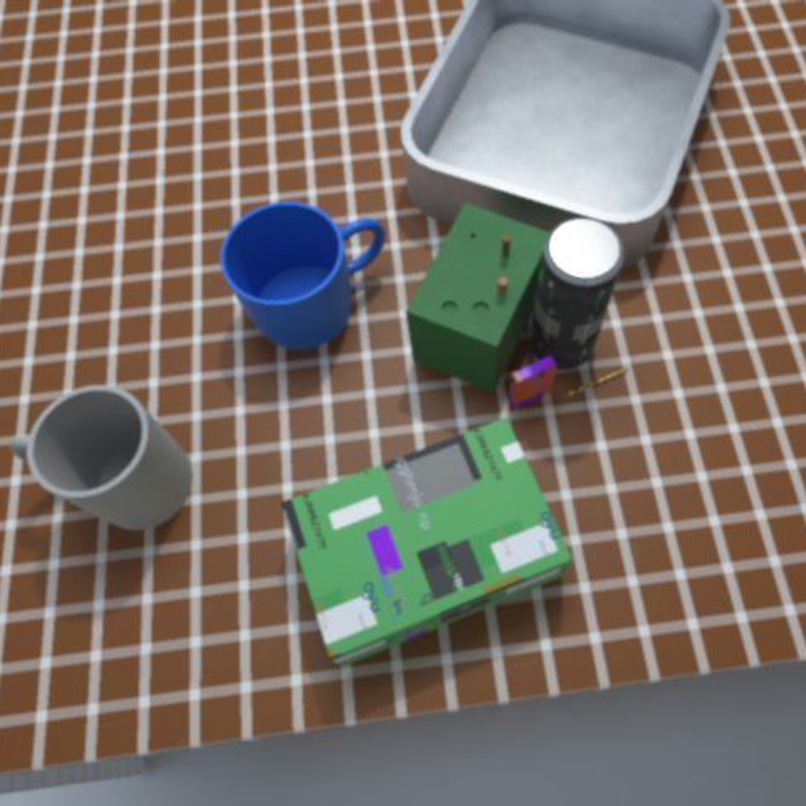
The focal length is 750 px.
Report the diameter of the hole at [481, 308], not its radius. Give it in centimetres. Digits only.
1.2
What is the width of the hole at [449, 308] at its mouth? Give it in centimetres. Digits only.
1.2
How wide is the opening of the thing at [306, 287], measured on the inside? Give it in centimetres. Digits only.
8.7
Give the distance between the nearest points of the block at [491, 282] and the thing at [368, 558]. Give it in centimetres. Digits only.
4.5
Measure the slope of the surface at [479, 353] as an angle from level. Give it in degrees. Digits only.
90
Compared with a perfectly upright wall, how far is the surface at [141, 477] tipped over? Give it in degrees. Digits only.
1
